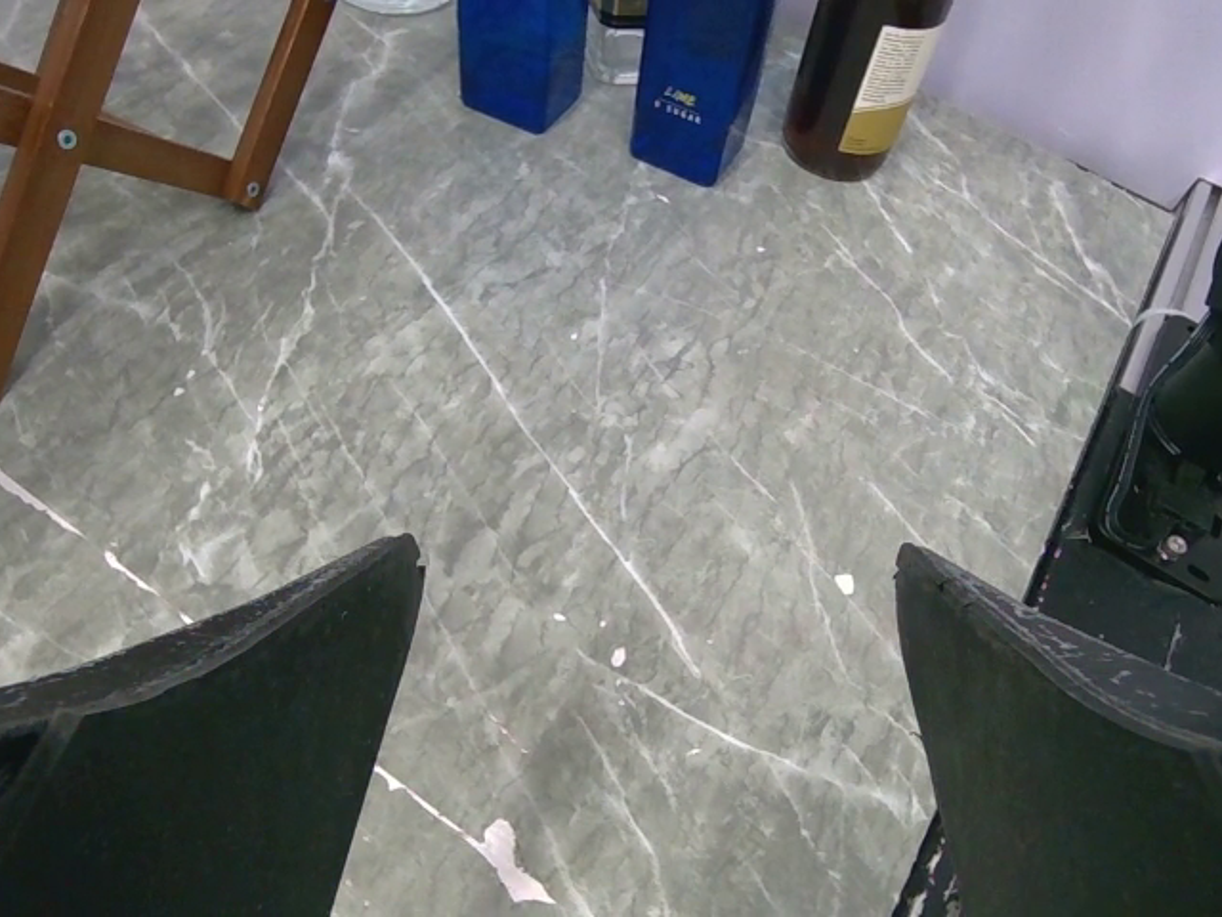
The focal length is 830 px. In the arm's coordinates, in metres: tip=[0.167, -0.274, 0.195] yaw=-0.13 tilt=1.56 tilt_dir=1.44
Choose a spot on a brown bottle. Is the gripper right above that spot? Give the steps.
Brown bottle: at (873, 37)
Where the gripper would land: (579, 828)
Offset right in the picture ≈ 0.118 m
Offset up in the picture ≈ 0.399 m
Picture right, in the arm's axes = (cos(yaw), sin(yaw)) = (cos(-0.13), sin(-0.13)) = (0.992, -0.130)
Picture up, in the arm's axes = (-sin(yaw), cos(yaw)) = (0.130, 0.992)
Move = offset right × picture right + offset up × picture up = 0.118 × (0.992, -0.130) + 0.399 × (0.130, 0.992) = (0.169, 0.380) m
Goal = tip + move = (0.167, -0.274) + (0.169, 0.380) = (0.336, 0.106) m
Length of the move = √(0.169² + 0.380²) = 0.416 m
Lined up (within 0.02 m)? 0.416 ≥ 0.02, so no
